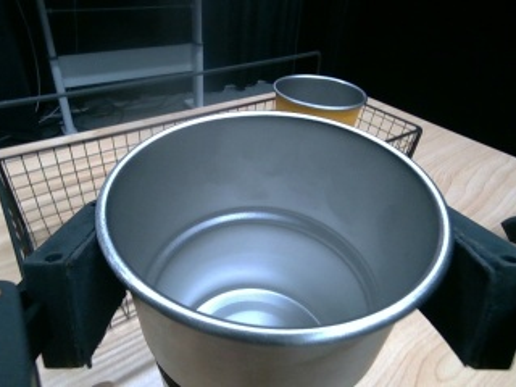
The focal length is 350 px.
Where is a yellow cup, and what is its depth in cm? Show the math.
Pixel: (318, 95)
Edges: (275, 88), (364, 106)
Apparent size = sqrt((364 - 275)**2 + (106 - 88)**2) = 91 px
Real size ~ 8.7 cm
Depth = focal length * real size / apparent size = 350 * 8.7 / 91 = 33.5 cm
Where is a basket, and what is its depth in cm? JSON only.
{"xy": [52, 181], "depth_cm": 38.5}
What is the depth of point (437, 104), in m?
1.10
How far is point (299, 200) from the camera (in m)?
0.12
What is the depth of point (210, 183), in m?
0.11
